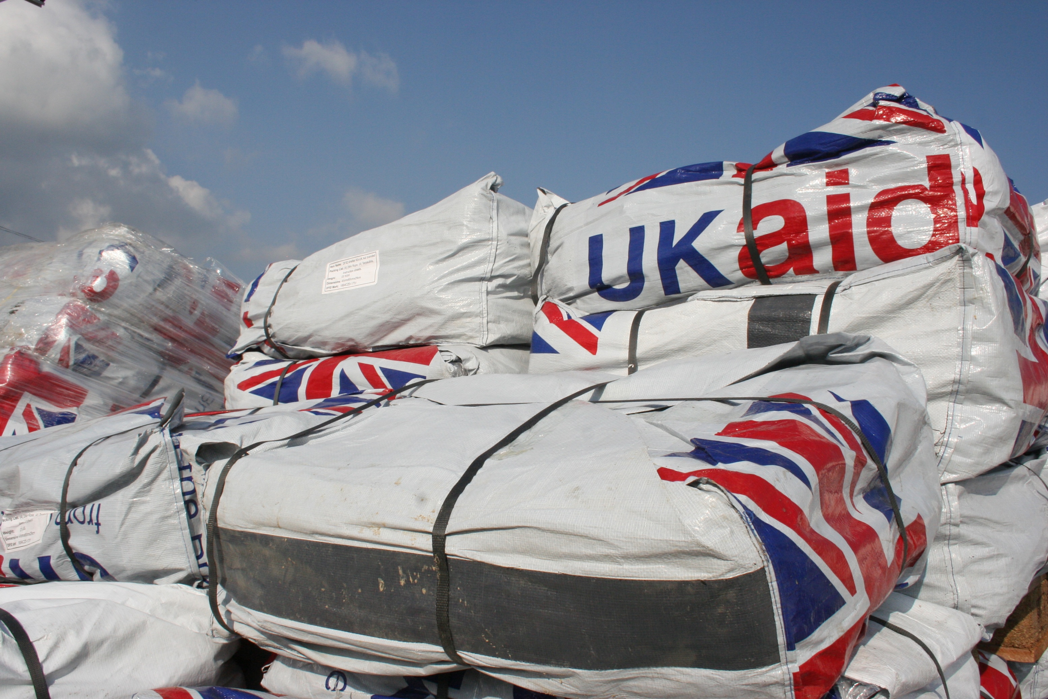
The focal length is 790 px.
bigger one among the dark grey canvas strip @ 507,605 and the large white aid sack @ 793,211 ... large white aid sack
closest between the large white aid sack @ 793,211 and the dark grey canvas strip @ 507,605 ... dark grey canvas strip
